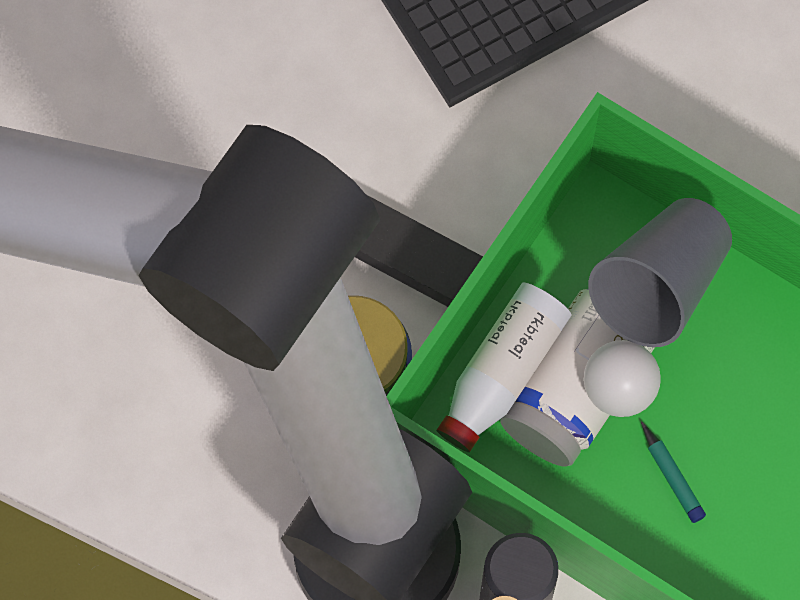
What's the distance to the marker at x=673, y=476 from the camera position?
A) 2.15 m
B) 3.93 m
A)
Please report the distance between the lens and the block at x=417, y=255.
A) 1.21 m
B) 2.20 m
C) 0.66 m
B)
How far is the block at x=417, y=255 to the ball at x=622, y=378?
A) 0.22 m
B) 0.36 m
A)
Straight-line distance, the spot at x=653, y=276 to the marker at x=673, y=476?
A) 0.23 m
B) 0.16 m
B)
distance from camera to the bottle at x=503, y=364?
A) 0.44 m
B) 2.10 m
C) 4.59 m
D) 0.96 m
B)
